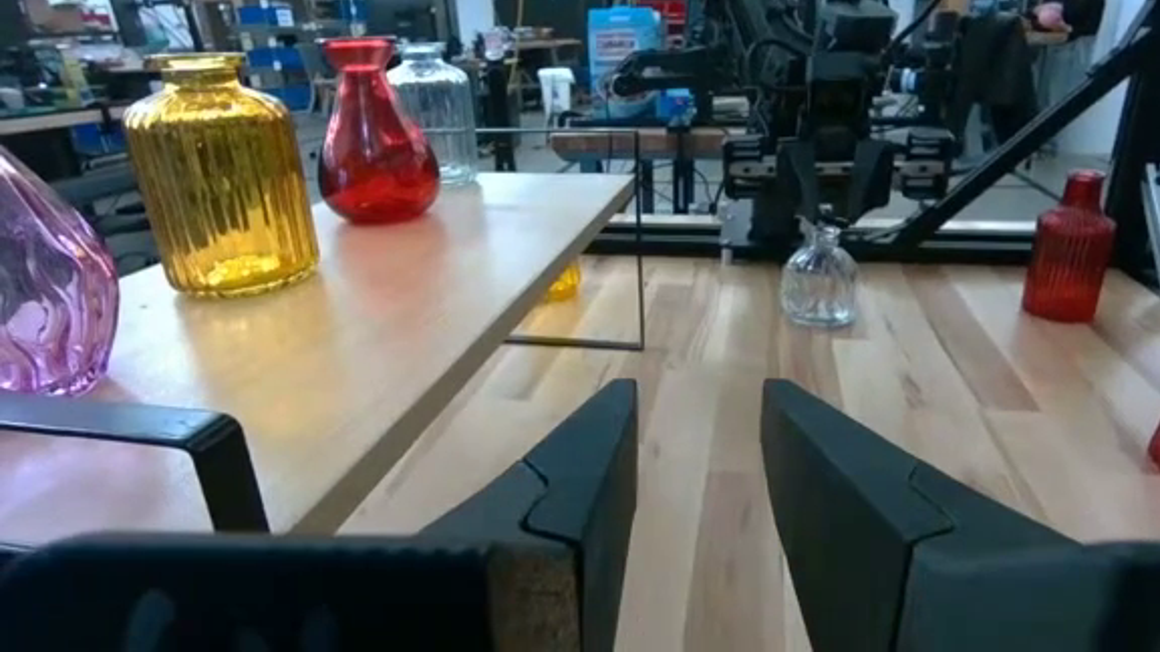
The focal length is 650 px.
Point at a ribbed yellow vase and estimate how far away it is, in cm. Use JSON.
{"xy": [208, 129], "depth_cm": 24.6}
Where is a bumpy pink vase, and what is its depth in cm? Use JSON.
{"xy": [61, 296], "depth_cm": 18.6}
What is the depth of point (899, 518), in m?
0.063
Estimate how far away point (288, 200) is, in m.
0.276
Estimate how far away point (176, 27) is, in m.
3.980
